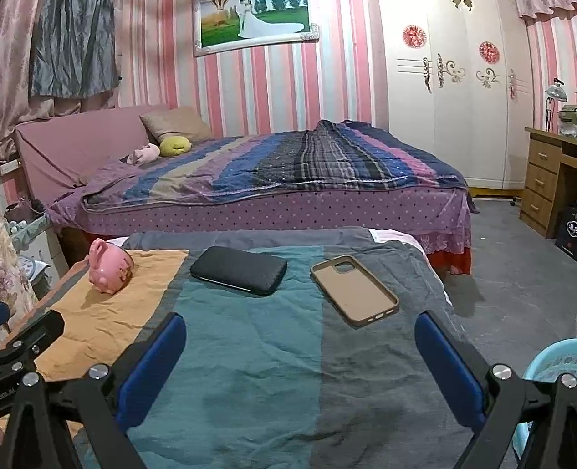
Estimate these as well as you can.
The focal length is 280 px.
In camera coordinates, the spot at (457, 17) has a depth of 1.53 metres.
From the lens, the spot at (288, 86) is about 2.57 metres away.
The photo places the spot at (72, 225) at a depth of 1.15 metres.
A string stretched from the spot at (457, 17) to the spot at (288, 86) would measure 1.83 metres.
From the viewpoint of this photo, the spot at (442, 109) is 1.92 metres away.
